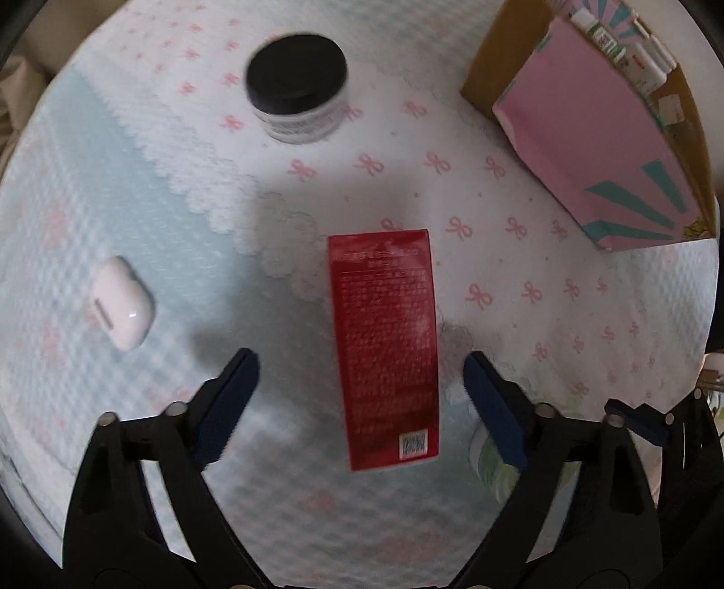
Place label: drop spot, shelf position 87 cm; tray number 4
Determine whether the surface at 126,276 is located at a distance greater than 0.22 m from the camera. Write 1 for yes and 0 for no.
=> 0
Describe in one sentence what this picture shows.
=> A robot gripper's two jaws hang over a patterned cloth with a red box between them, and a black-lidded jar, a small white object and a pink container of items lie around it.
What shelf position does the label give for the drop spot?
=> 87 cm
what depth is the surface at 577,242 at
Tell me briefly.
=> About 0.153 m.
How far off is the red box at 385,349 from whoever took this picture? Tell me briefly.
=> 0.100 m, roughly.
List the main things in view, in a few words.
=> Red box, black-lidded jar, small white object, pink container holding items, greenish round object, patterned cloth, gripper
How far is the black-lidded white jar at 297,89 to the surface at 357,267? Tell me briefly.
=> About 0.095 m apart.
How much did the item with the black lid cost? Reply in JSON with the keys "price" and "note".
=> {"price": null, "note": "The photo can't show what it cost."}
